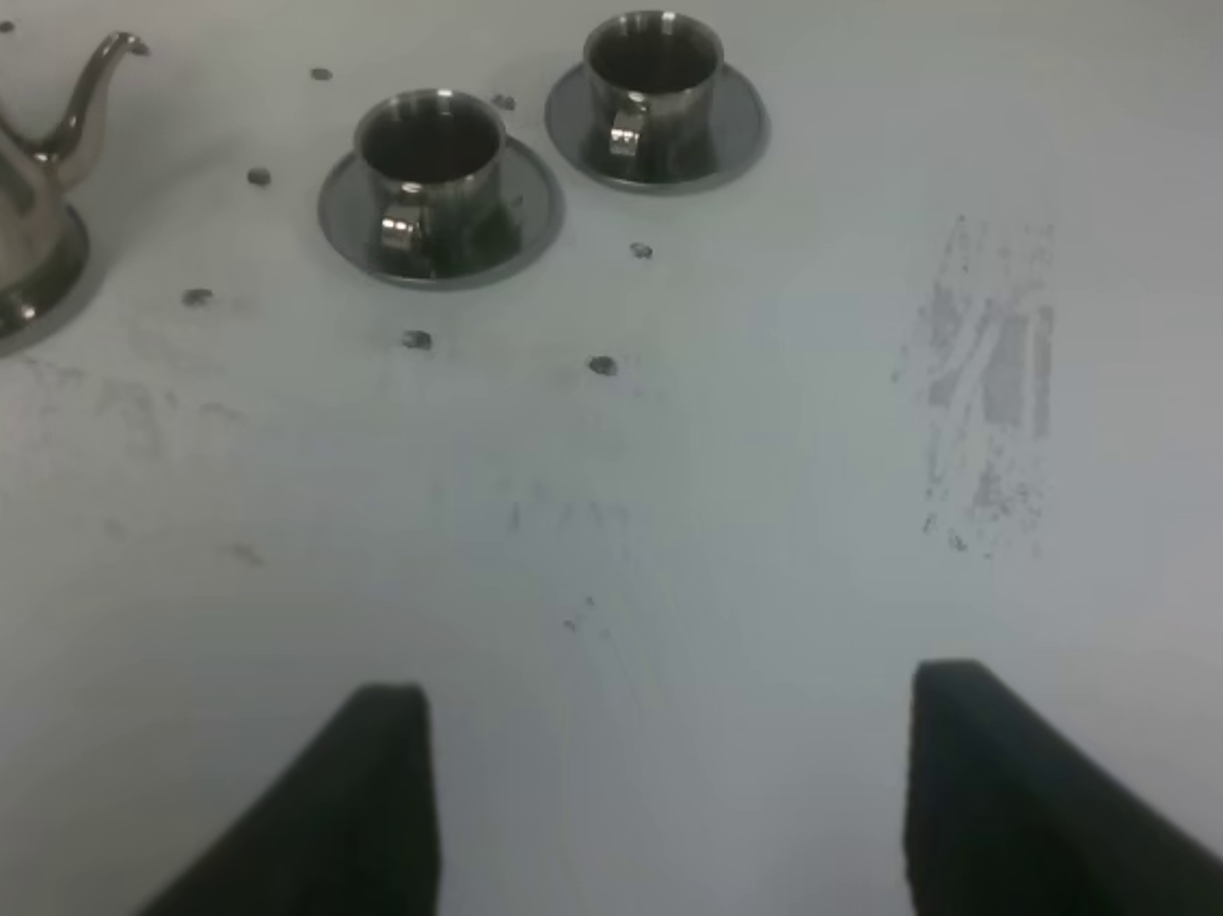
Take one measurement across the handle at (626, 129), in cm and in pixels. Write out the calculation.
Physical span ≈ 2.1 cm
Edges: (620, 156), (633, 106)
Span in the image = √((633 − 620)² + (156 − 106)²) = 52 px
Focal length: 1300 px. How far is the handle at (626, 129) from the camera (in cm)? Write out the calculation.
Distance from the camera = focal length × physical span ÷ span in the image = 1300 × 2.1 ÷ 52 = 52.5 cm
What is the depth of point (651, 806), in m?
0.366
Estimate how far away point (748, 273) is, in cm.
50.7
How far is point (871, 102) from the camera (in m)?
0.578
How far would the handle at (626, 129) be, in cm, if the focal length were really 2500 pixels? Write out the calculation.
Distance from the camera = focal length × physical span ÷ span in the image = 2500 × 2.1 ÷ 52 = 101.0 cm
